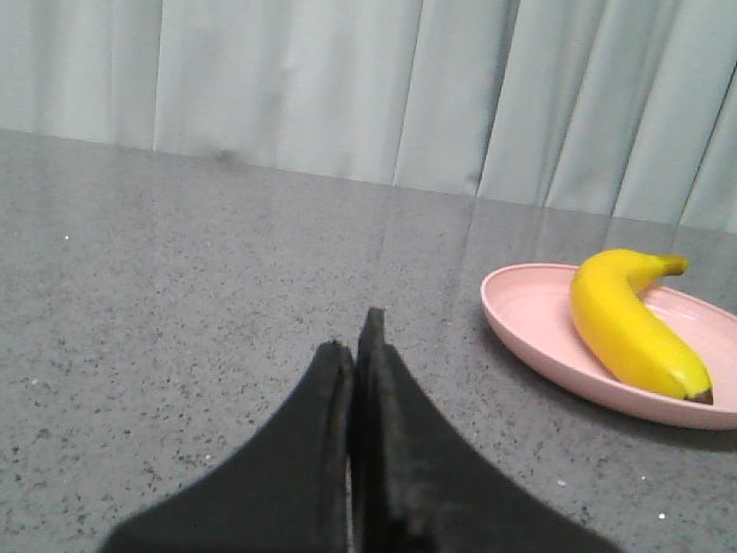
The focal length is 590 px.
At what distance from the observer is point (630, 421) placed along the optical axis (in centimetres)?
33.7

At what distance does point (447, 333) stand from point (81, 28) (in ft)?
2.015

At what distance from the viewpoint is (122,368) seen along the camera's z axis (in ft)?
1.023

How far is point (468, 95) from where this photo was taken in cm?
75.0

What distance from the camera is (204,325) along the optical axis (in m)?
0.367

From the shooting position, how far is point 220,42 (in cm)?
72.3

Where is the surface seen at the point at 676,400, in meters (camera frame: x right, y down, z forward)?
(0.157, 0.063, 0.307)

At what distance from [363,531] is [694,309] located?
0.444 m

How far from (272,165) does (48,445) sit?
0.582 m

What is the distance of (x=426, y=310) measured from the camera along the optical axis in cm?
43.6

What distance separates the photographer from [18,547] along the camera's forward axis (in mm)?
205

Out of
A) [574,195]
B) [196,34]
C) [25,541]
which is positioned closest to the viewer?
[25,541]

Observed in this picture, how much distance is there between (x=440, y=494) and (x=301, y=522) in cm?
1.7

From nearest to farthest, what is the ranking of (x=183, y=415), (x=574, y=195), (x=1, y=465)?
(x=1, y=465)
(x=183, y=415)
(x=574, y=195)

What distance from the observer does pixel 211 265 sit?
45.7 cm

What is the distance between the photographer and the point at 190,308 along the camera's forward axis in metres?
0.386

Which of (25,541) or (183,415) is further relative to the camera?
(183,415)

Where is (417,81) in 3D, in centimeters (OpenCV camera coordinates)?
(6.3, -24.8, 74.1)

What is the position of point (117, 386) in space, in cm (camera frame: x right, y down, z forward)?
(-12.5, 5.5, 29.7)

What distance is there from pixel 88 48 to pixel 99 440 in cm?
62.6

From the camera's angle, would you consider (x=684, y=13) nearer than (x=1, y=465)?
No

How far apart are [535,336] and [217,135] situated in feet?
1.733

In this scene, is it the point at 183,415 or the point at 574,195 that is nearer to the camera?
the point at 183,415
